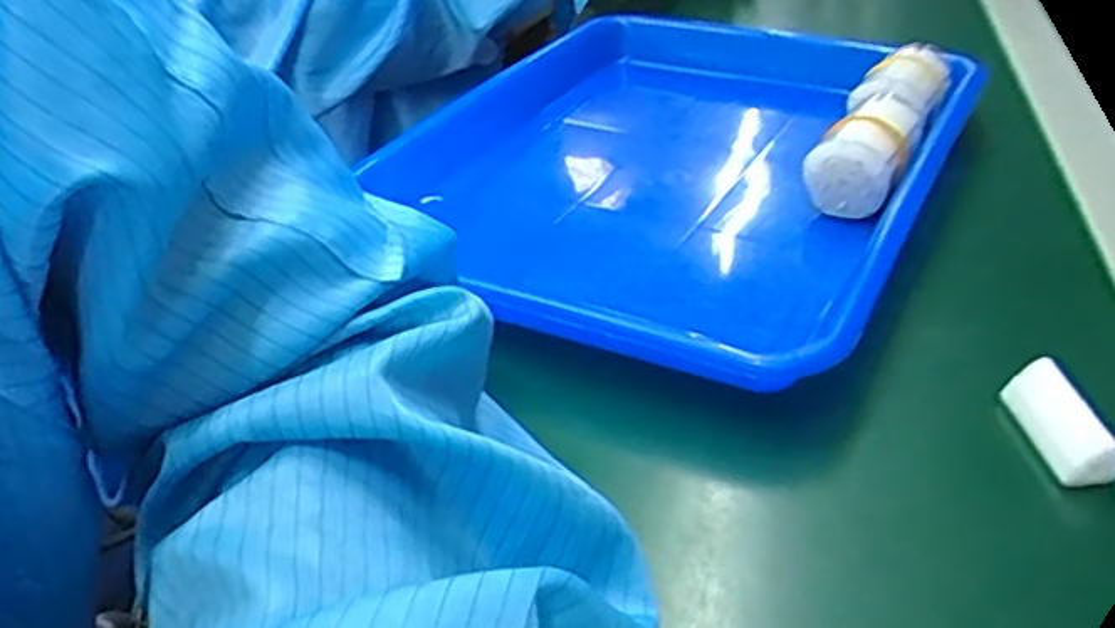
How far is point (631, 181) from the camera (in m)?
0.48
